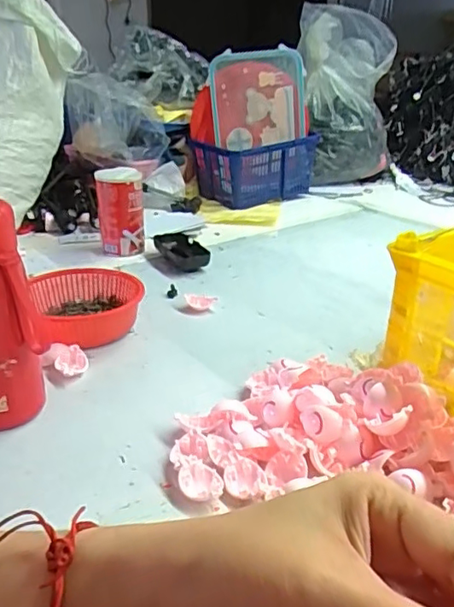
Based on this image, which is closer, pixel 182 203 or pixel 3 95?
pixel 3 95

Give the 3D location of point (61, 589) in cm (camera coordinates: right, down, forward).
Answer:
(-5.9, 10.1, 19.7)

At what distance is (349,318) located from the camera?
0.675m

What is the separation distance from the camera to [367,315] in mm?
685

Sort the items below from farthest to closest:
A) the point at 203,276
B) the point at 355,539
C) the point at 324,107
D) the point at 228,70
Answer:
1. the point at 324,107
2. the point at 228,70
3. the point at 203,276
4. the point at 355,539

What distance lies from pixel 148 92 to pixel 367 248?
1.605ft

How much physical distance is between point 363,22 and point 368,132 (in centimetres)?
21.6

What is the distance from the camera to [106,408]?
1.693 feet

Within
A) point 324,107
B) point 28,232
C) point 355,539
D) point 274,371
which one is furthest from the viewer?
point 324,107

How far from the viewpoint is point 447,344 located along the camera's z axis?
1.469ft

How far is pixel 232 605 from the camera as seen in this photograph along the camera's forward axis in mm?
162

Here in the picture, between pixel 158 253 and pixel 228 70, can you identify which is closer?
pixel 158 253

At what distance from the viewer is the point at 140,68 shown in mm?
1063

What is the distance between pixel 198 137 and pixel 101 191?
1.248 ft

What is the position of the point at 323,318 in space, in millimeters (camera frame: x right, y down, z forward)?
(114, 18, 668)

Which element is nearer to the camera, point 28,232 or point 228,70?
point 28,232

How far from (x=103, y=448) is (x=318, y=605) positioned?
1.184 feet

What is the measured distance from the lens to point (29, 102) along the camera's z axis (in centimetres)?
87.1

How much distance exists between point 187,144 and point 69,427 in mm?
747

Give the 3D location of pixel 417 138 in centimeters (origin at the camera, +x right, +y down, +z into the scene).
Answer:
(44.1, -37.7, 133.5)

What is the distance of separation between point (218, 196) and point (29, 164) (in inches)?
14.65

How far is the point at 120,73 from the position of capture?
109.4cm

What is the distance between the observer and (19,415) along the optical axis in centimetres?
46.9
